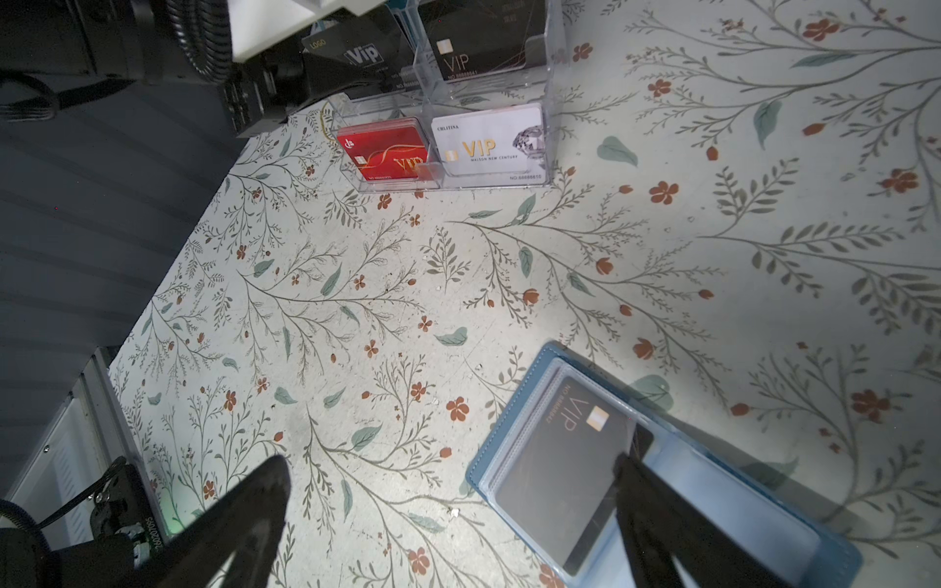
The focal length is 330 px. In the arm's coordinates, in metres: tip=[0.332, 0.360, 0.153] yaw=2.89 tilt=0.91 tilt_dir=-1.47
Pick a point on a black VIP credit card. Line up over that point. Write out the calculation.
Black VIP credit card: pixel (556, 469)
Going straight down, the gripper lands at: (533, 445)
Gap right in the picture ≈ 0.012 m
Gap up in the picture ≈ -0.012 m
Picture right, in the arm's axes = (cos(yaw), sin(yaw)) = (cos(2.89), sin(2.89)) = (-0.969, 0.249)
Picture up, in the arm's axes = (-sin(yaw), cos(yaw)) = (-0.249, -0.969)
Move = gap right * picture right + gap up * picture up = 0.012 * (-0.969, 0.249) + (-0.012) * (-0.249, -0.969) = (-0.009, 0.015) m
Goal = tip + move = (0.332, 0.360) + (-0.009, 0.015) = (0.323, 0.375) m
Distance to move = sqrt((-0.009)^2 + 0.015^2) = 0.017 m
Lined up before the move (within 0.02 m)? 0.017 < 0.02, so yes
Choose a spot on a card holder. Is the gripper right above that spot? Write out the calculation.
Card holder: pixel (508, 421)
Going straight down, the gripper lands at: (533, 445)
Gap right in the picture ≈ -0.017 m
Gap up in the picture ≈ 0.013 m
Picture right, in the arm's axes = (cos(yaw), sin(yaw)) = (cos(2.89), sin(2.89)) = (-0.969, 0.249)
Picture up, in the arm's axes = (-sin(yaw), cos(yaw)) = (-0.249, -0.969)
Move = gap right * picture right + gap up * picture up = -0.017 * (-0.969, 0.249) + 0.013 * (-0.249, -0.969) = (0.013, -0.017) m
Goal = tip + move = (0.332, 0.360) + (0.013, -0.017) = (0.345, 0.343) m
Distance to move = sqrt(0.013^2 + (-0.017)^2) = 0.021 m
Lined up (within 0.02 m)? 0.021 >= 0.02, so no
